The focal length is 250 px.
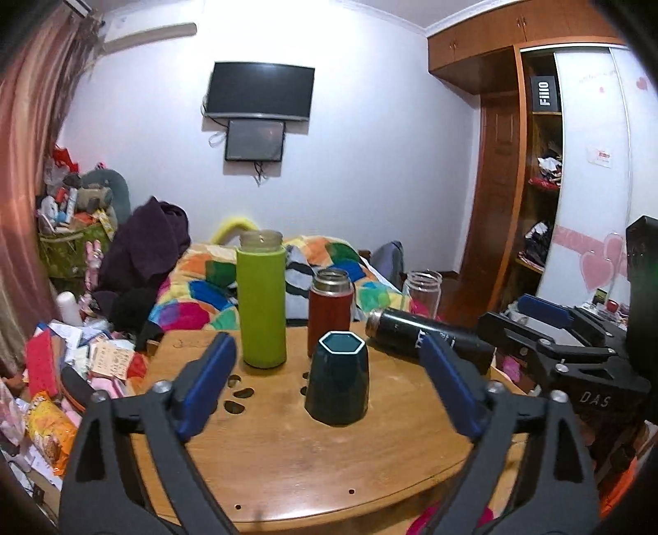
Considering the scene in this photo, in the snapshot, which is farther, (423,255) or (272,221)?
(423,255)

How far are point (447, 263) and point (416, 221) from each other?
682mm

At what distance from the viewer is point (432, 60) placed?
1.61m

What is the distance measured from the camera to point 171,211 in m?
0.93

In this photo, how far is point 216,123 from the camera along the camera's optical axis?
1428 mm

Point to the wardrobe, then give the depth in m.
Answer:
(500, 165), 1.863 m

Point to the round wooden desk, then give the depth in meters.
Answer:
(329, 473), 0.174 meters

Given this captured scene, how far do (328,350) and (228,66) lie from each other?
1.91 m

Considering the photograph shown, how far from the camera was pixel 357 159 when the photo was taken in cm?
183.7

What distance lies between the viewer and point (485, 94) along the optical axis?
1783 mm

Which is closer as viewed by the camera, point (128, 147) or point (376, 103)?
point (128, 147)

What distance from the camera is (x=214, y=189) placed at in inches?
62.84

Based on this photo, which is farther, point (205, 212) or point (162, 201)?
point (205, 212)

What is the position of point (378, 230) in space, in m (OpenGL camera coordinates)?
(0.412, 0.300, -2.104)

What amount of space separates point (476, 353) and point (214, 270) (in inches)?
31.58

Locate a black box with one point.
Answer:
(544, 94)

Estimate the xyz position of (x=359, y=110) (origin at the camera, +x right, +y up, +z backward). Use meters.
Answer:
(0.232, 1.211, -1.696)

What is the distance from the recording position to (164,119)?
1277 mm

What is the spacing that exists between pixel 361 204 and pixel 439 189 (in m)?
0.83

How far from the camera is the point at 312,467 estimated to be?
0.18 meters
